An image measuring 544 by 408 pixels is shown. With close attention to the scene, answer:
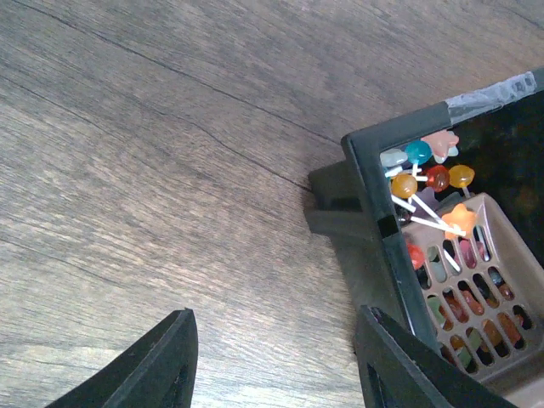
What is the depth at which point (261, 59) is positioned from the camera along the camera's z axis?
0.188 meters

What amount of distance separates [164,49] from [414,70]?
151 millimetres

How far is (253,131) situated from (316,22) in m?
0.076

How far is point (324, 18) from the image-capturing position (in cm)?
19.6

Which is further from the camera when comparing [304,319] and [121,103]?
[304,319]

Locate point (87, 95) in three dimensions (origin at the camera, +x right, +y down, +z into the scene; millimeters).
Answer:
(-95, -56, 167)

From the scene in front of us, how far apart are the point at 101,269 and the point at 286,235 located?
0.098 m

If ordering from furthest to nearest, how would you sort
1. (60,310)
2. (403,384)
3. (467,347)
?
(467,347) → (60,310) → (403,384)

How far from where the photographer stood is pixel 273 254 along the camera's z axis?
0.620 feet

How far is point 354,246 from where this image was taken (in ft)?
0.522

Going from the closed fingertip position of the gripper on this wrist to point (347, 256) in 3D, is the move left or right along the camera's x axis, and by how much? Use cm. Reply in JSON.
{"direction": "right", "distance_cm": 3.8}

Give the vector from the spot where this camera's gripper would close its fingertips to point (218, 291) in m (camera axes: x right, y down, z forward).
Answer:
(-0.032, 0.011, 0.087)

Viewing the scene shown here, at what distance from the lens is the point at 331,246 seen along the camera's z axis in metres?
0.197

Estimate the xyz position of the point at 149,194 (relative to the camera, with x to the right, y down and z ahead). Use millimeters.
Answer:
(-66, -7, 174)

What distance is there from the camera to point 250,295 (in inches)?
7.32

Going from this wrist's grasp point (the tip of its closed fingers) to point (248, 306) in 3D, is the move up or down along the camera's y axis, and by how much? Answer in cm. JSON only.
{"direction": "down", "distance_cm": 2.1}

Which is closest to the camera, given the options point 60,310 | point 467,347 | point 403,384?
point 403,384

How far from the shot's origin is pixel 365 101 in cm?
20.2

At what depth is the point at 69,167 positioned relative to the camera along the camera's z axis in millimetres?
165

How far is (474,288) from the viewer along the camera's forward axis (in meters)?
0.197

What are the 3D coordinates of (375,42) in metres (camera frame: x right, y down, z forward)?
(0.062, -0.101, 0.204)

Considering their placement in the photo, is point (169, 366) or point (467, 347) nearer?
point (169, 366)

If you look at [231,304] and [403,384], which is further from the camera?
[231,304]

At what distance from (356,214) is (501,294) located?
13.0 centimetres

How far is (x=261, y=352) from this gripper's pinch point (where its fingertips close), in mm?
104

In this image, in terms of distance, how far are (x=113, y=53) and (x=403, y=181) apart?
16.8cm

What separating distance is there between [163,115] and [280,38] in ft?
0.263
